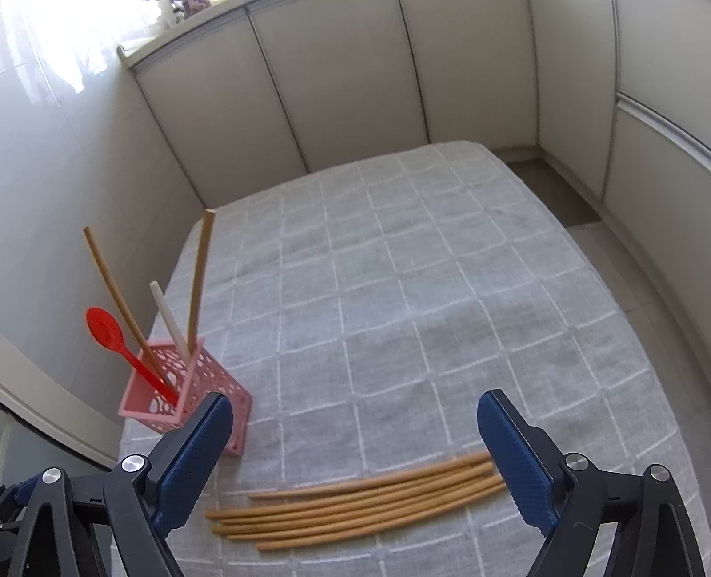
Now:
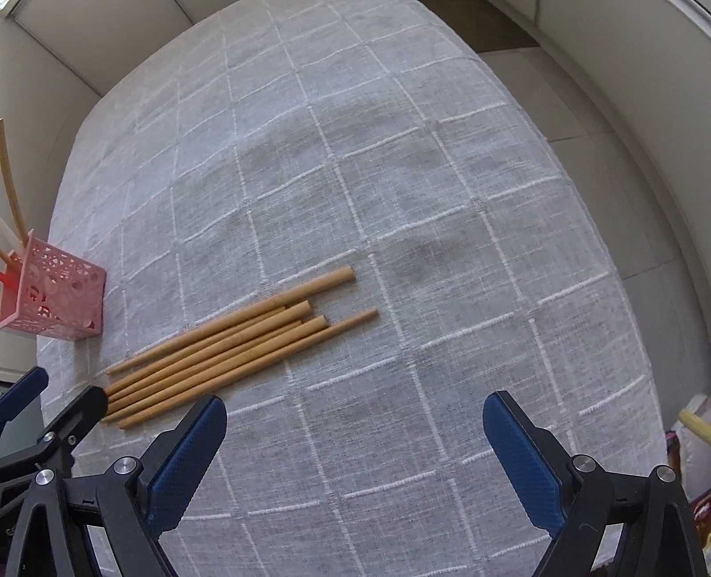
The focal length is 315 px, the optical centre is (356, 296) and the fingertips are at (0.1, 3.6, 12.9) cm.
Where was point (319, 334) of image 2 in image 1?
[497, 487]
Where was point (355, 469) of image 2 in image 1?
out of view
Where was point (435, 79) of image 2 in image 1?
[569, 288]
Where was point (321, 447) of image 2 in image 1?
[489, 567]
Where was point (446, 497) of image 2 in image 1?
out of view
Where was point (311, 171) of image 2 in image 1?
[487, 359]
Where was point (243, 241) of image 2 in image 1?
[429, 408]
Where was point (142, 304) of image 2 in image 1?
[308, 443]
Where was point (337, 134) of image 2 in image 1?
[505, 331]
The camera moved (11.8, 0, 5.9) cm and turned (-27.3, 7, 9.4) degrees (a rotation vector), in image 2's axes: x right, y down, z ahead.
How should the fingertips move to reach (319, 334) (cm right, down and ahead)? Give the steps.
In image 1: (497, 487)
Lens distortion: too large to triangulate
Depth by eye: about 18.4 cm
Right of the camera = (x - centre x) * depth / focal length = (319 - 356) * 18.4 / 315 = -2.2 cm
Down from the camera = (y - centre y) * depth / focal length = (334 - 296) * 18.4 / 315 = 2.2 cm
From the fingertips = (right, down, depth) - fingertips = (-2.2, 2.2, 18.4) - (0.1, 3.6, 12.9) = (-2.3, -1.4, 5.5) cm
Would closing now pinch that exact spot? no
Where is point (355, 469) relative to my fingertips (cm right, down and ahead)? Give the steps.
In image 1: out of view, so can't triangulate
Depth by eye: about 16.5 cm
Right of the camera: about 0.0 cm
Down from the camera: about 10.2 cm
From the fingertips = (right, down, depth) - fingertips = (0.0, 10.2, 16.5) - (0.1, 3.6, 12.9) = (-0.1, 6.6, 3.6) cm
Would closing now pinch that exact spot? no
